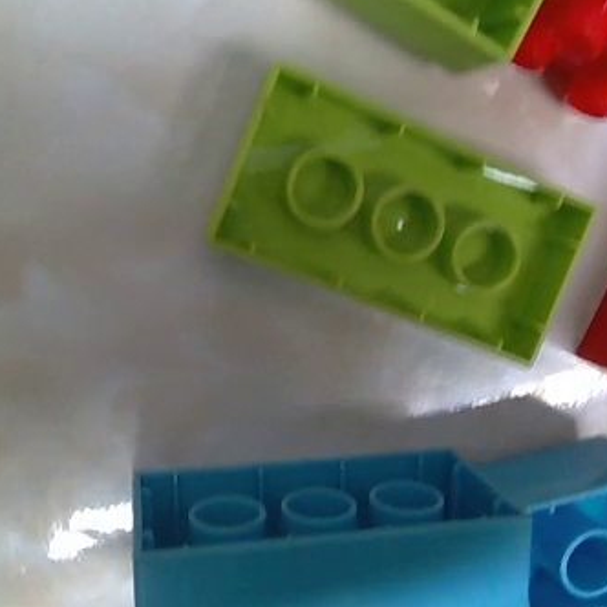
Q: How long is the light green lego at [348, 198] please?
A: Approx. 0.063 m
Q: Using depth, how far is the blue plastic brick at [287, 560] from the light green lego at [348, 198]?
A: Approx. 0.060 m
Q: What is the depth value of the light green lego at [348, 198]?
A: Approx. 0.123 m
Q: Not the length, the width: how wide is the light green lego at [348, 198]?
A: Approx. 0.031 m
